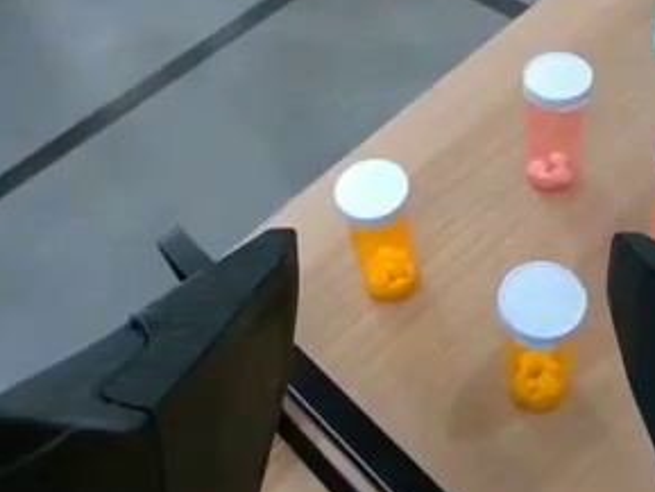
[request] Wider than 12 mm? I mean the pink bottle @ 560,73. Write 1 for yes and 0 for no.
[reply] 1
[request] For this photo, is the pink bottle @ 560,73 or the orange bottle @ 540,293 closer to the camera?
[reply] orange bottle
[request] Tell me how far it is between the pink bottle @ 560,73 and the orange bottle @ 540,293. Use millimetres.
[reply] 97
